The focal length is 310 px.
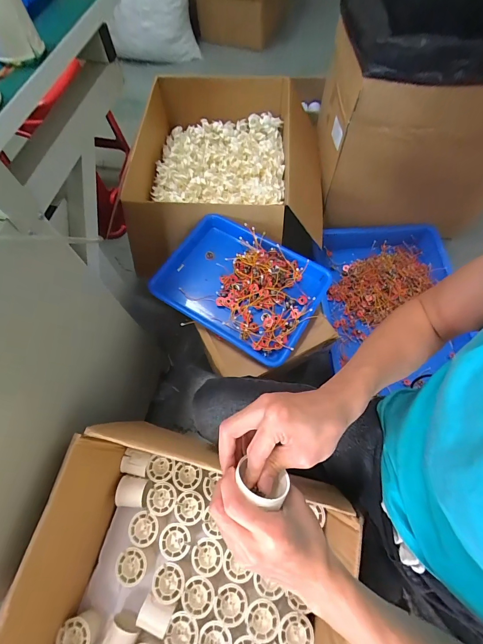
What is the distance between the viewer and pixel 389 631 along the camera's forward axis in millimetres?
272

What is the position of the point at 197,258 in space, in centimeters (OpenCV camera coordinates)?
(-10.2, -14.8, 72.6)

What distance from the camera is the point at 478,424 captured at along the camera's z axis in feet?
0.827

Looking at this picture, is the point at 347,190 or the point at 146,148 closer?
the point at 347,190

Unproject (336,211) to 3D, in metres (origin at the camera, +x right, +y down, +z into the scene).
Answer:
(0.307, -0.357, 1.008)

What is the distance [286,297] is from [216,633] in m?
0.597

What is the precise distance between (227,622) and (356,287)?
0.880 m

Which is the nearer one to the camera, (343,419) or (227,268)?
(343,419)

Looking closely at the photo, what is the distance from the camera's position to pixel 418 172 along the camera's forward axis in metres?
0.895

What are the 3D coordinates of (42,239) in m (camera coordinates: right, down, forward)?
(-0.247, -0.103, 0.388)

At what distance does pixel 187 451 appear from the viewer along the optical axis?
474mm

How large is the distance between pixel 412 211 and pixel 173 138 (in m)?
0.838

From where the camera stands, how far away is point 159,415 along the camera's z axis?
0.894m

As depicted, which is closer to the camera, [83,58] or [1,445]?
[83,58]

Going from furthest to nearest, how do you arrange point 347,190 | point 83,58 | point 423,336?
point 347,190
point 83,58
point 423,336

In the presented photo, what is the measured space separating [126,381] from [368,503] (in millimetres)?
637

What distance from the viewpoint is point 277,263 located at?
2.239 feet

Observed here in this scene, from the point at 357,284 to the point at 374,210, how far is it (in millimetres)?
241

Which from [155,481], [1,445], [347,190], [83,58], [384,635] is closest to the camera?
[384,635]

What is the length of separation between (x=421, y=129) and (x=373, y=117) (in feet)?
0.493

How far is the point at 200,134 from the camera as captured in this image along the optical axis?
1.063m

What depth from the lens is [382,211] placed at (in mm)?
1007

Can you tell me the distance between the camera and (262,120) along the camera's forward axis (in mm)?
1024
